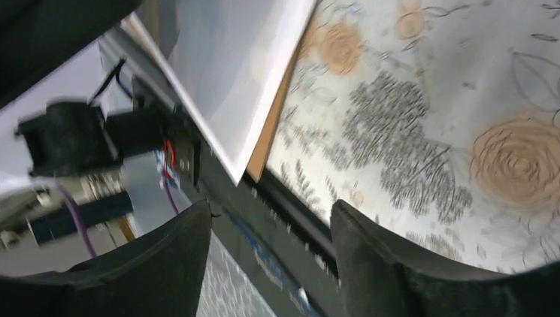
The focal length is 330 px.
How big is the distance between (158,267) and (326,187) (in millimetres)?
159

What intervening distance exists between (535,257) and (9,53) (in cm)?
23.2

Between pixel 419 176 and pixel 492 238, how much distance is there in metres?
0.042

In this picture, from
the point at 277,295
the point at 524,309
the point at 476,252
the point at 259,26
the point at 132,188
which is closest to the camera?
the point at 524,309

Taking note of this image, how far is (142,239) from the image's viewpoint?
0.096 m

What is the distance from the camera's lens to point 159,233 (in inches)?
3.97

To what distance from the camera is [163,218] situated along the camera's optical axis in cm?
58.1

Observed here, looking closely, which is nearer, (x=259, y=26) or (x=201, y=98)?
(x=259, y=26)

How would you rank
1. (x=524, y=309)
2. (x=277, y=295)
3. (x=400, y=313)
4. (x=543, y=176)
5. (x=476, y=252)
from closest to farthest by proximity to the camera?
(x=524, y=309)
(x=400, y=313)
(x=543, y=176)
(x=476, y=252)
(x=277, y=295)

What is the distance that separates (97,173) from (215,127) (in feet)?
0.537

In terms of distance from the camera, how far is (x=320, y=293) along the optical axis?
10.35 inches

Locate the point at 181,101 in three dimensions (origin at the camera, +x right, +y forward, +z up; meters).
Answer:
(-0.112, 0.369, 0.065)

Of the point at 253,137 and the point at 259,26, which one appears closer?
the point at 259,26

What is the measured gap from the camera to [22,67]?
13.1 centimetres

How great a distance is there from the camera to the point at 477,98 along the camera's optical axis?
138 mm

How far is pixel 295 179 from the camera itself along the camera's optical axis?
0.250 meters

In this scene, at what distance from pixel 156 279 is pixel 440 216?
14.1cm

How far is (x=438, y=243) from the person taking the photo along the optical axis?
0.169 m

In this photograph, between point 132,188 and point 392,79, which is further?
point 132,188

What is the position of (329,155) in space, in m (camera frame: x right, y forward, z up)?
(0.032, 0.215, 0.002)

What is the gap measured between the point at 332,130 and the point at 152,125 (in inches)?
11.06

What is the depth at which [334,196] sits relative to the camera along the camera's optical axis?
221 millimetres

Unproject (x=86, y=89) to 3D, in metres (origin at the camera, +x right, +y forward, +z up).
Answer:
(-0.389, 0.644, 0.138)
